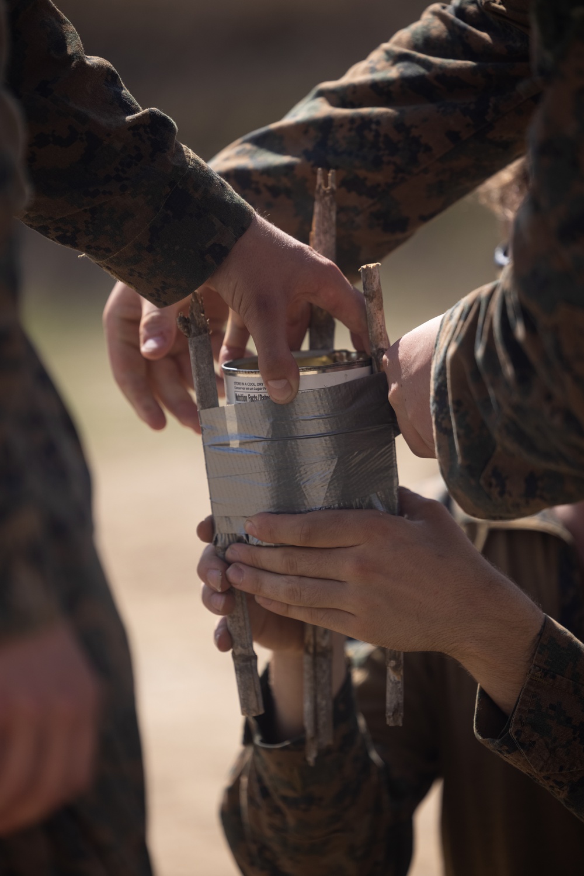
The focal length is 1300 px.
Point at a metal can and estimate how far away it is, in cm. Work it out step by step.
Pixel: (308, 367)
Opposite edges: (226, 384), (369, 362)
Size in the image = sqrt((369 - 226)^2 + (384 - 362)^2) = 145 px
Actual size: about 9.0 cm
Distance from the camera = focal length * actual size / size in the image = 1300 * 9.0 / 145 = 80.7 cm
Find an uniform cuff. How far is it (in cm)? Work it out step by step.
Pixel: (182, 236)
Opposite edges: (135, 287), (229, 186)
Size in the image = sqrt((229 - 135)^2 + (287 - 186)^2) = 138 px
Actual size: about 9.3 cm
Distance from the camera = focal length * actual size / size in the image = 1300 * 9.3 / 138 = 87.6 cm
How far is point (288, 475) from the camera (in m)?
0.798
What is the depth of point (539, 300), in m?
0.641
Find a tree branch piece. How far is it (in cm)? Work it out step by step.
Pixel: (377, 363)
Opposite edges: (370, 265), (398, 724)
Size in the image = sqrt((398 - 370)^2 + (724 - 265)^2) = 460 px
Actual size: about 29.4 cm
Distance from the camera = focal length * actual size / size in the image = 1300 * 29.4 / 460 = 83.1 cm
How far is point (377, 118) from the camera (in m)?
0.992
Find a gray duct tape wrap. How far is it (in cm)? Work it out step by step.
Pixel: (301, 454)
Opposite edges: (208, 479), (397, 430)
Size in the image = sqrt((397 - 208)^2 + (479 - 430)^2) = 195 px
Actual size: about 12.0 cm
Distance from the camera = focal length * actual size / size in the image = 1300 * 12.0 / 195 = 80.0 cm
